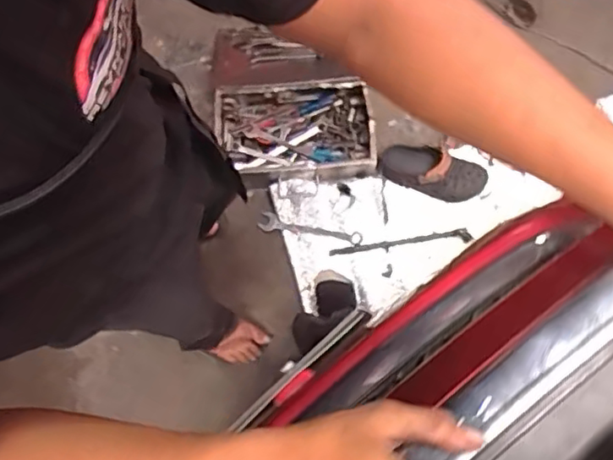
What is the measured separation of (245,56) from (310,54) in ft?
0.60

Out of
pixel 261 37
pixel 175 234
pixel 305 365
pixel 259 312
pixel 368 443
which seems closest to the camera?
pixel 368 443

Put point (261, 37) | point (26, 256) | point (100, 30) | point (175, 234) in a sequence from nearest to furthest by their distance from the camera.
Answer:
1. point (100, 30)
2. point (26, 256)
3. point (175, 234)
4. point (261, 37)

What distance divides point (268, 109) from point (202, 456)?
4.384ft

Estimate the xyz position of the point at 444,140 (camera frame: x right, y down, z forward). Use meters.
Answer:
(0.353, -0.228, 1.540)

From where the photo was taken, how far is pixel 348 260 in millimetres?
1527

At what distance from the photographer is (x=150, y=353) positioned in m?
1.50

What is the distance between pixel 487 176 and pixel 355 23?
1.24 metres

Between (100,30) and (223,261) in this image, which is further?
(223,261)

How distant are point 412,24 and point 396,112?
52.02 inches

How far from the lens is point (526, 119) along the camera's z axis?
1.266ft

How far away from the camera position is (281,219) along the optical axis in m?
1.56

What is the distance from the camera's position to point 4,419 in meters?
0.43

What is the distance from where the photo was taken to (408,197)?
5.148 feet

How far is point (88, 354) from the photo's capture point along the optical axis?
1.49m

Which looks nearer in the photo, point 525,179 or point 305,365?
point 305,365

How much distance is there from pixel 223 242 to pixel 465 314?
1099 mm

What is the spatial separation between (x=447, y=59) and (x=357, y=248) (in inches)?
46.09

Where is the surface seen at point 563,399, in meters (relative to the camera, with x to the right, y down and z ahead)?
(0.163, 0.108, 0.382)

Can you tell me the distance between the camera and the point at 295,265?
1.54 metres

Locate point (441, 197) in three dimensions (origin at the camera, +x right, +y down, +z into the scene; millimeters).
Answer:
(349, -84, 1554)

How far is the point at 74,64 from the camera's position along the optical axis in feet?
0.91

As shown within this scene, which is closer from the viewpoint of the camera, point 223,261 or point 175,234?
point 175,234
